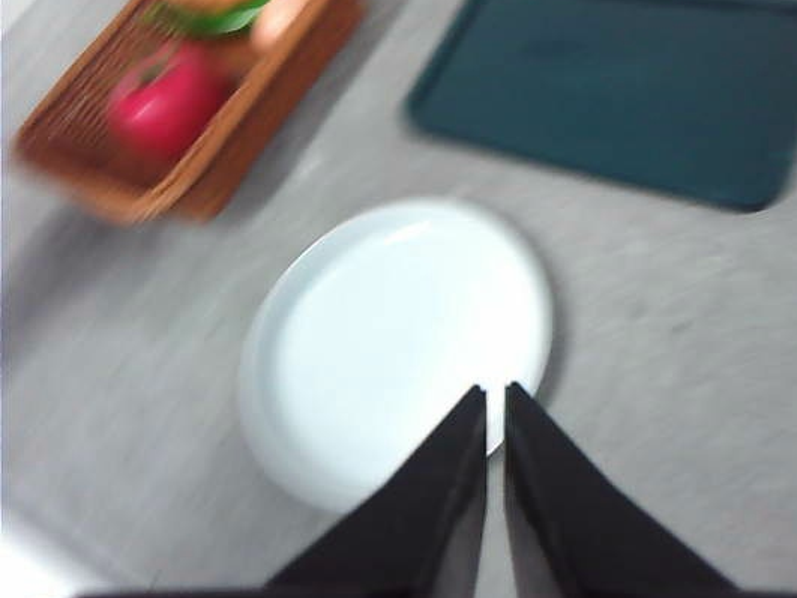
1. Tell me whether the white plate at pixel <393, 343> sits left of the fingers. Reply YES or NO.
YES
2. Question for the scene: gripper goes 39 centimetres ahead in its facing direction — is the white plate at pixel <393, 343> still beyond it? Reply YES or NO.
NO
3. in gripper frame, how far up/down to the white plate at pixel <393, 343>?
13.1 centimetres down
